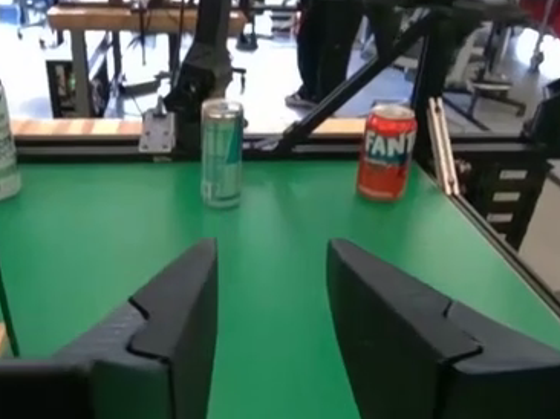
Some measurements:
**In a horizontally flipped print of this photo, which half, left or right, should you tell a friend to check for the red can seen at (390, 124)?**
Left

**Suppose a light puff of air blows the silver can seen at (224, 118) slightly toward the camera's left. Do the silver can seen at (224, 118) and the red can seen at (390, 124) end up closer together or further apart?**
Further apart

